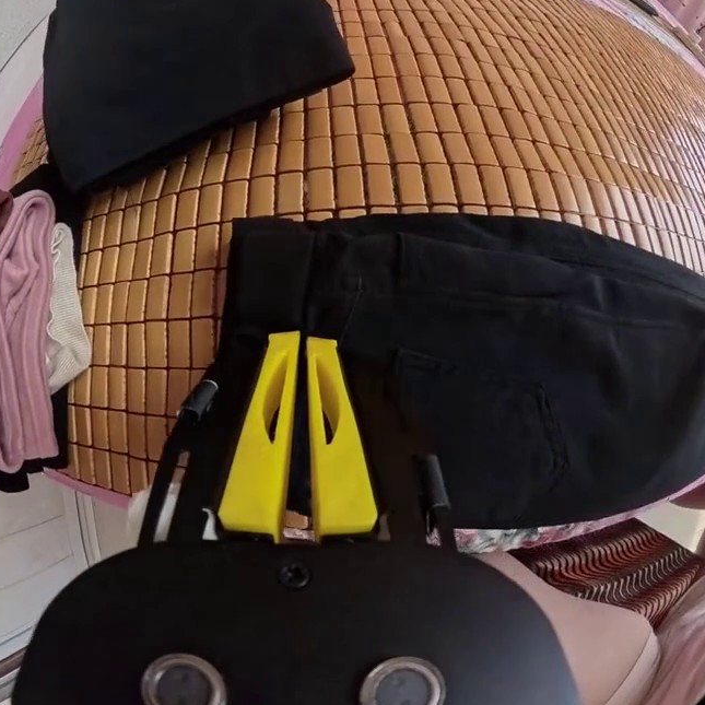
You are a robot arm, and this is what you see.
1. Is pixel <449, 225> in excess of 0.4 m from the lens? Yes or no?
no
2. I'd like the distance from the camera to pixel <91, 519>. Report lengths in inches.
29.4 in
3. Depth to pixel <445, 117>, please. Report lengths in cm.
22.7 cm
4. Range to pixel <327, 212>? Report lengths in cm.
21.7 cm
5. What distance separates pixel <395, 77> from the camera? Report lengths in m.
0.231 m
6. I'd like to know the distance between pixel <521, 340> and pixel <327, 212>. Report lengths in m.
0.171 m
